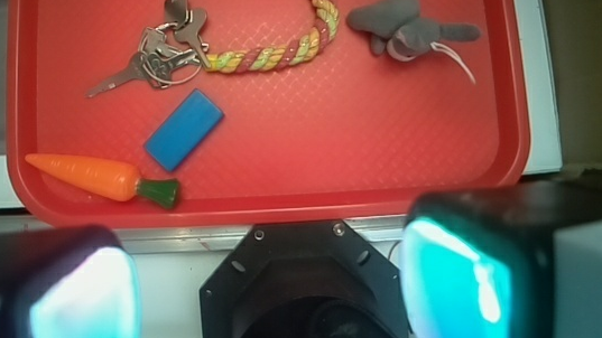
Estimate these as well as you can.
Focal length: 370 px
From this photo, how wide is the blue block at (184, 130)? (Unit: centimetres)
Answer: 2.9 cm
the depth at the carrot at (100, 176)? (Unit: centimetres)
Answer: 26.4 cm
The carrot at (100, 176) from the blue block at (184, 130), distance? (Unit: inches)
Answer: 2.7 in
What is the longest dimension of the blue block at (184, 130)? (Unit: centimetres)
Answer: 5.9 cm
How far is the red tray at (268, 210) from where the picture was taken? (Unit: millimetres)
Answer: 258 mm
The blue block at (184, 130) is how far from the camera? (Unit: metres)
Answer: 0.271 m
